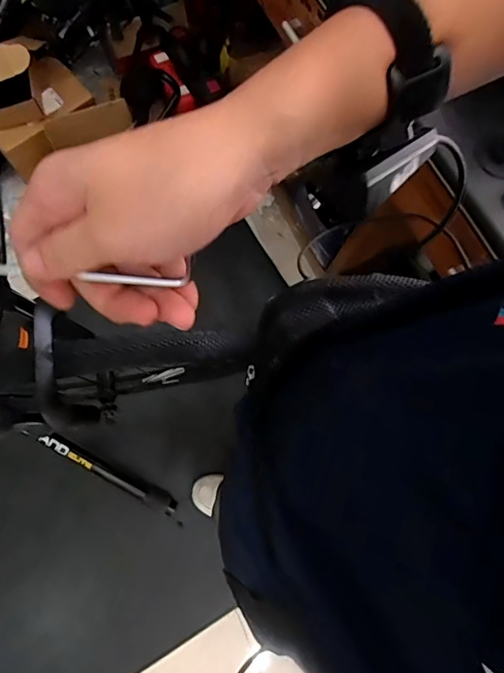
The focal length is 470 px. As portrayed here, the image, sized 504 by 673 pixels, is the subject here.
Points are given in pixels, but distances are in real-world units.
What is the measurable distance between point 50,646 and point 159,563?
1.074 ft

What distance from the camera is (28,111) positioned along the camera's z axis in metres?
1.262

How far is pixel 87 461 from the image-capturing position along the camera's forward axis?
1290 mm

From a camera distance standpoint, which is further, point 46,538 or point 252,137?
point 46,538

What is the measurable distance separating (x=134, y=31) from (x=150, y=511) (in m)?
1.451

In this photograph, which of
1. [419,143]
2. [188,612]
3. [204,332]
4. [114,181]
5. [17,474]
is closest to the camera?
[114,181]

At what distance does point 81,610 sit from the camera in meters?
1.339

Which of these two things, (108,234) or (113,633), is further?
(113,633)

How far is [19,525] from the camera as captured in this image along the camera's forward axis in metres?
1.276

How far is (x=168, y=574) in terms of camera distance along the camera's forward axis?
138.0 cm

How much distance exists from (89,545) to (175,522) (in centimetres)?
23.4

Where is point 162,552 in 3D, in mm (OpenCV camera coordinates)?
(-249, 573, 1374)

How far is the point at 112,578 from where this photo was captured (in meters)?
1.359

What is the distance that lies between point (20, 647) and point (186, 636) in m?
0.420

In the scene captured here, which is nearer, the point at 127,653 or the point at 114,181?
the point at 114,181

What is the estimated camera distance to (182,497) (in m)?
1.367

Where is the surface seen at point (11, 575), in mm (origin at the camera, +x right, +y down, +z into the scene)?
(-621, 597, 1281)

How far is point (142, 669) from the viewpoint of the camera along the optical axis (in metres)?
1.357

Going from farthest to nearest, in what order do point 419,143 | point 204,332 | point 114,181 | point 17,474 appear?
point 17,474
point 204,332
point 419,143
point 114,181

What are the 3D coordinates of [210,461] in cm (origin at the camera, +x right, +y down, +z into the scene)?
(-12.0, 33.3, 135.7)

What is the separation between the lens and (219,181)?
0.566ft

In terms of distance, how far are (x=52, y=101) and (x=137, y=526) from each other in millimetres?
1271
